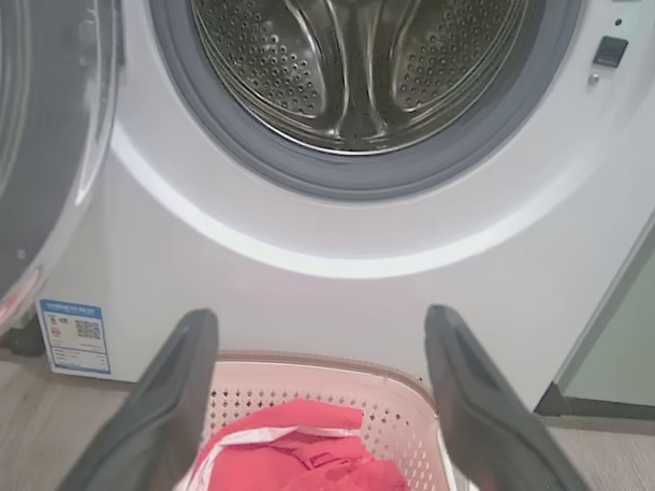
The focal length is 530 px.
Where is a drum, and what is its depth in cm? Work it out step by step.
Pixel: (358, 17)
Opposite edges: (194, 20), (522, 20)
Size in the image = 522 − 194 = 328 px
Physical size ≈ 27.1 cm
Depth = focal length × physical size ÷ size in the image = 530 × 27.1 ÷ 328 = 43.8 cm
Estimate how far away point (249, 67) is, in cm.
46.4
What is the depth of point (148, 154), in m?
0.496
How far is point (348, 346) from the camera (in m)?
0.619
